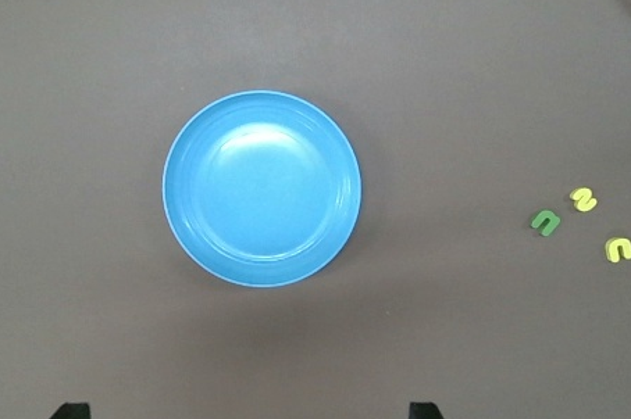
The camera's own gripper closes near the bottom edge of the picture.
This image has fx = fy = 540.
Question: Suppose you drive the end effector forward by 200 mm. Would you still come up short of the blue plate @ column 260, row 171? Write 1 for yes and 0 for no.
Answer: 1

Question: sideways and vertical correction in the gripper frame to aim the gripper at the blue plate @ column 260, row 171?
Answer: 15 mm left, then 69 mm up

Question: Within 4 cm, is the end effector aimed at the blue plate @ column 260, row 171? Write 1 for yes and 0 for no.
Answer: 0

